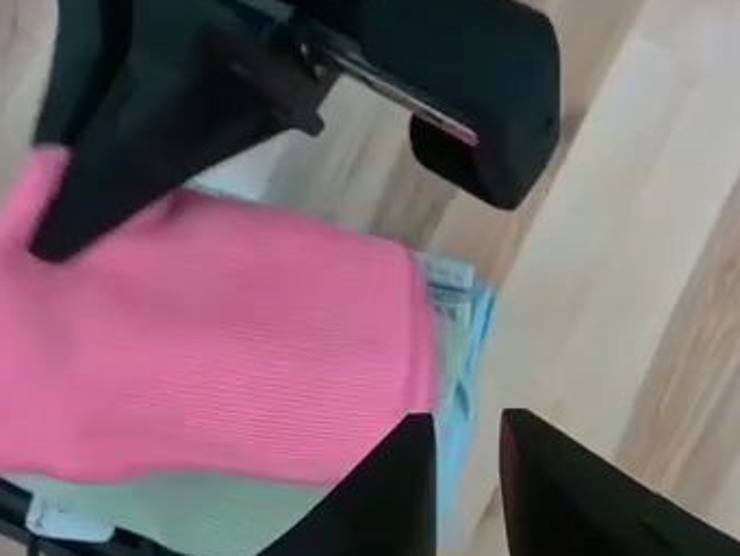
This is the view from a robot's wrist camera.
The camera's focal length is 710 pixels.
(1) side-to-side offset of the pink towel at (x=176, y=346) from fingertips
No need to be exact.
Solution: Left: 7cm.
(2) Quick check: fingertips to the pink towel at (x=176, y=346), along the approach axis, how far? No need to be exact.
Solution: 8cm.
